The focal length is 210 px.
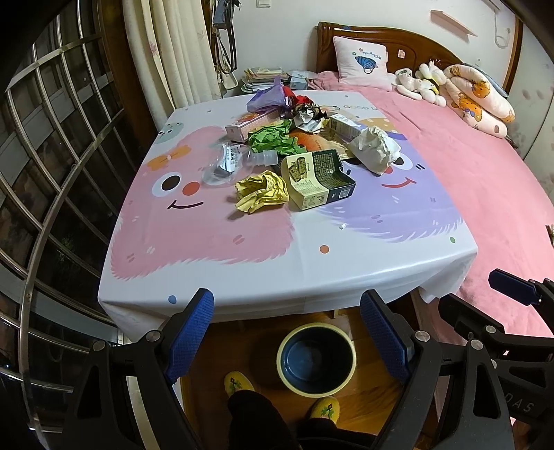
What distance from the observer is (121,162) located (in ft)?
2.371

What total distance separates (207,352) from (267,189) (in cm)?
77.6

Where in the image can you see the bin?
[317,360]

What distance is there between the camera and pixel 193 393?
65.1 centimetres

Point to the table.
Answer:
(242, 277)

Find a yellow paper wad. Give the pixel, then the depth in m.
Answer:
[261, 192], 0.290 m

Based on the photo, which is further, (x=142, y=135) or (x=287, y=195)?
(x=142, y=135)

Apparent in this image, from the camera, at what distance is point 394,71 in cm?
103.0

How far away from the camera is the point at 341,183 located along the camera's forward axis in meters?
0.305

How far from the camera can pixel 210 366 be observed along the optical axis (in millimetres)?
722

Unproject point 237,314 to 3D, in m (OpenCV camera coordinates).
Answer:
(-0.057, 0.105, 0.263)

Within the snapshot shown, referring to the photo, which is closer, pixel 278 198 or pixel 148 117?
pixel 278 198

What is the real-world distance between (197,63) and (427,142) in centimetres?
106.6

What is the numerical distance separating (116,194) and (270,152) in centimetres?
77.7

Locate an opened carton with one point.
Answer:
[319, 178]

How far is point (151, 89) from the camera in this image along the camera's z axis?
599 millimetres

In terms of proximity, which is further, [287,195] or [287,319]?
[287,319]

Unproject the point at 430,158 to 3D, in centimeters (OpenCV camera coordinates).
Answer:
(48.2, -24.7, 52.9)

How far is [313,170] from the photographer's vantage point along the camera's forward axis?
0.313 m

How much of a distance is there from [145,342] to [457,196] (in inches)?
27.66

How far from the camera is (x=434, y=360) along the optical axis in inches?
2.14
